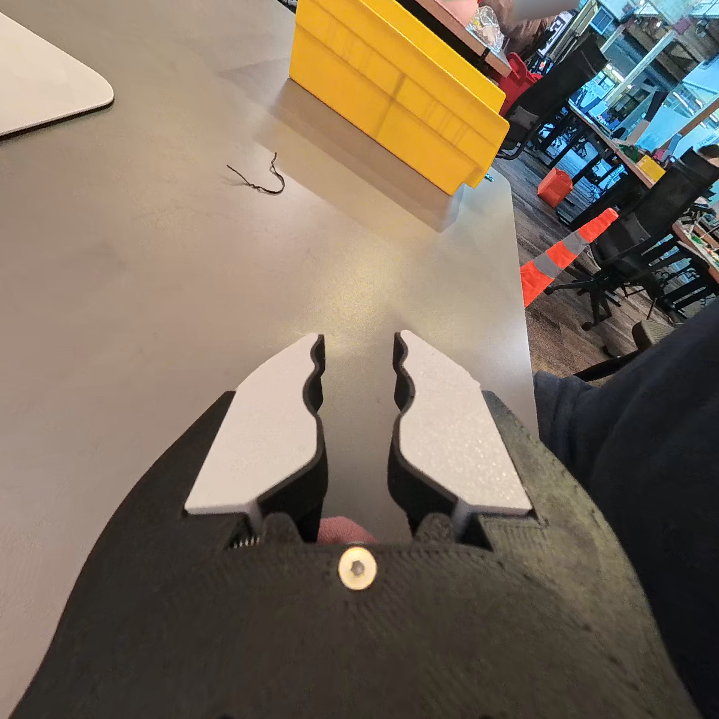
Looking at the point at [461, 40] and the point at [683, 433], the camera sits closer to the point at [683, 433].
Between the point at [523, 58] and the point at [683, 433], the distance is 3.07 m.
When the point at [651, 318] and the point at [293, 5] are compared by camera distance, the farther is the point at [651, 318].
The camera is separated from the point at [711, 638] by 0.16 m.
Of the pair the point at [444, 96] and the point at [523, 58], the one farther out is the point at [523, 58].
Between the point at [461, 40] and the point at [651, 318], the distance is 3.53 m.
